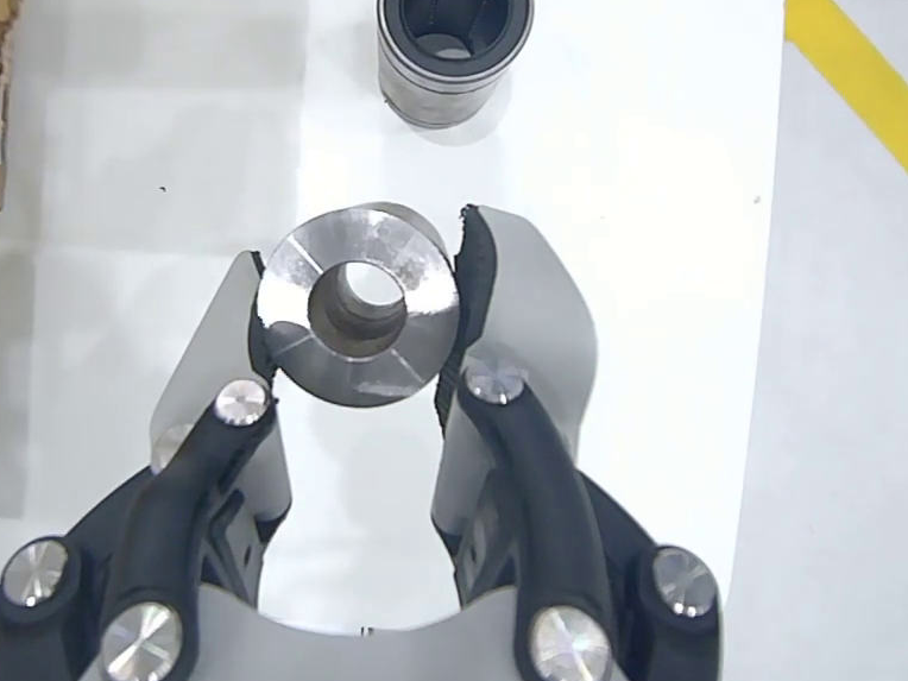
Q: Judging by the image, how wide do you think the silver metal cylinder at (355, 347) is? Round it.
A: 4 cm.
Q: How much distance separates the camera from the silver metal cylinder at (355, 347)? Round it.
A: 10 cm.
